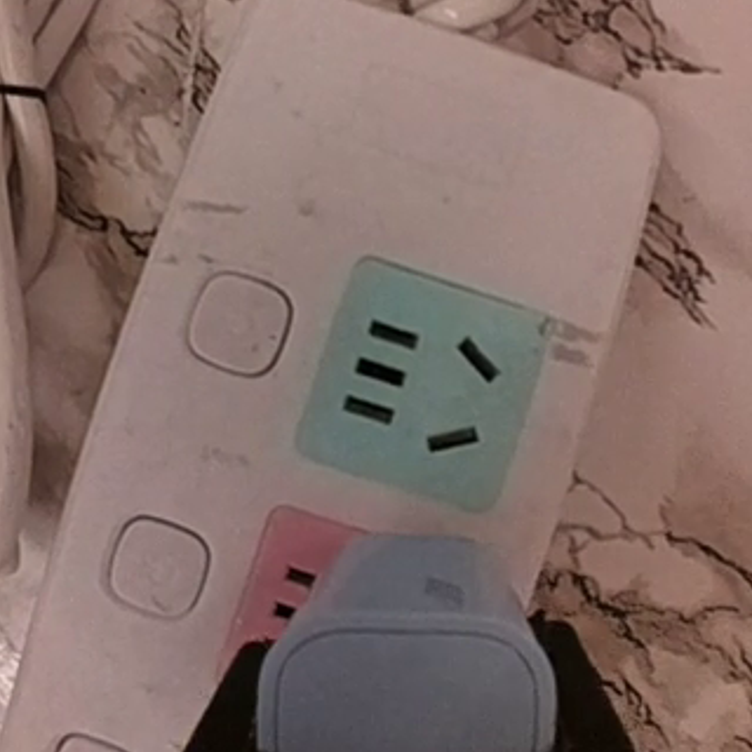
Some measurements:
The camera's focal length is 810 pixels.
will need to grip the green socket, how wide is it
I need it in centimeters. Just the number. 3.4
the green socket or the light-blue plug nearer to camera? light-blue plug
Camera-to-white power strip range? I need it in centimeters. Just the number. 13.2
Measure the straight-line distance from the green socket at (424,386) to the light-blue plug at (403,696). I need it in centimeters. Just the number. 6.4
